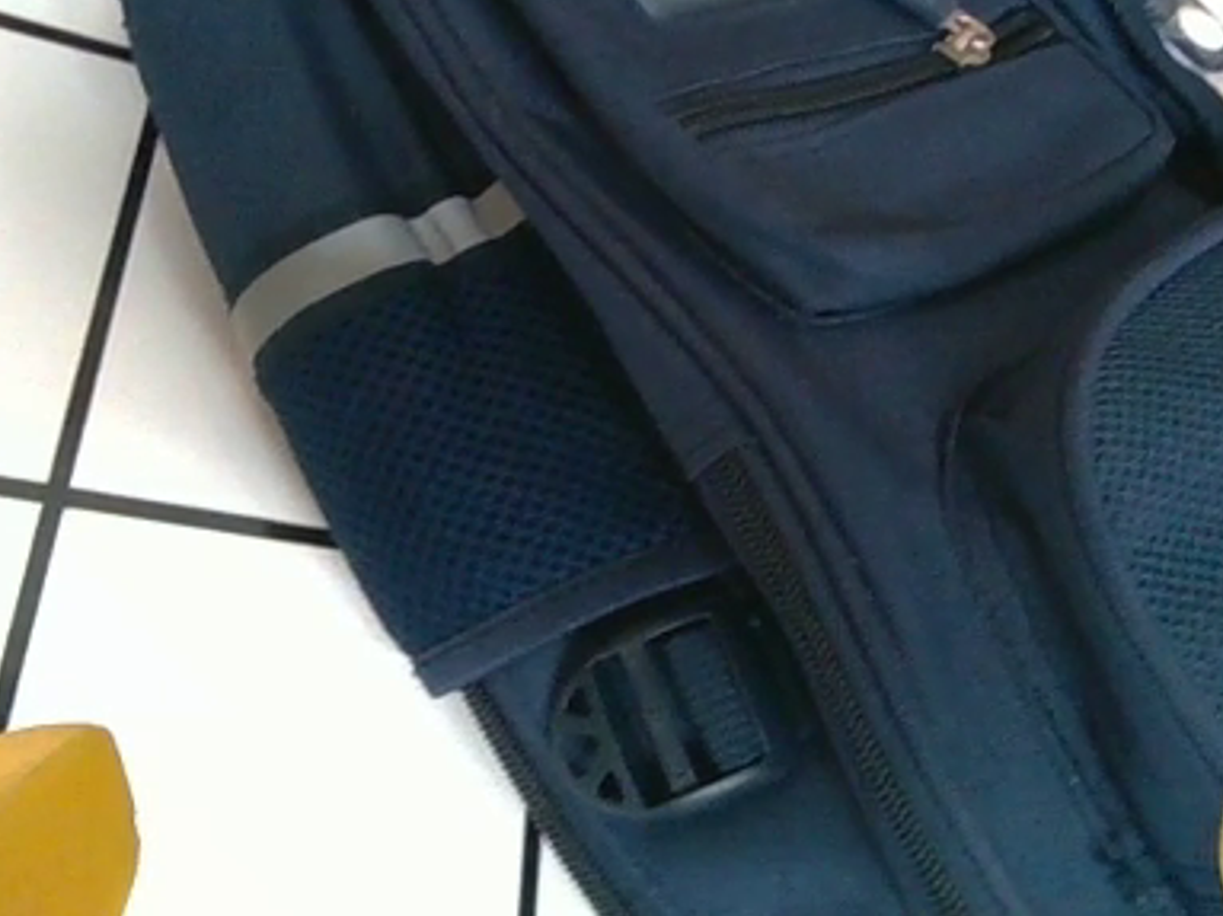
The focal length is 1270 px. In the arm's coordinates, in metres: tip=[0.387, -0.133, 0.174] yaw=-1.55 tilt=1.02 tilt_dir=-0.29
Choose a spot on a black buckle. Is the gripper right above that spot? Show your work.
Black buckle: pixel (665, 722)
Where the gripper would land: (268, 903)
Error right in the image ~ 0.056 m
Error up in the image ~ 0.029 m
Image right, in the arm's axes = (cos(yaw), sin(yaw)) = (cos(-1.55), sin(-1.55)) = (0.021, -1.000)
Image up, in the arm's axes = (-sin(yaw), cos(yaw)) = (1.000, 0.021)
Move = error right * image right + error up * image up = 0.056 * (0.021, -1.000) + 0.029 * (1.000, 0.021) = (0.030, -0.055) m
New position = tip + move = (0.387, -0.133) + (0.030, -0.055) = (0.417, -0.188) m
Distance to move = sqrt(0.030**2 + (-0.055)**2) = 0.063 m
Lined up (within 0.02 m)? 0.063 >= 0.02, so no
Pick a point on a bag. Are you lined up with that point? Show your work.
Bag: pixel (908, 330)
Where the gripper would land: (268, 903)
Error right in the image ~ 0.082 m
Error up in the image ~ 0.092 m
Image right, in the arm's axes = (cos(yaw), sin(yaw)) = (cos(-1.55), sin(-1.55)) = (0.021, -1.000)
Image up, in the arm's axes = (-sin(yaw), cos(yaw)) = (1.000, 0.021)
Move = error right * image right + error up * image up = 0.082 * (0.021, -1.000) + 0.092 * (1.000, 0.021) = (0.094, -0.080) m
New position = tip + move = (0.387, -0.133) + (0.094, -0.080) = (0.481, -0.213) m
Distance to move = sqrt(0.094**2 + (-0.080)**2) = 0.123 m
Lined up (within 0.02 m)? 0.123 >= 0.02, so no
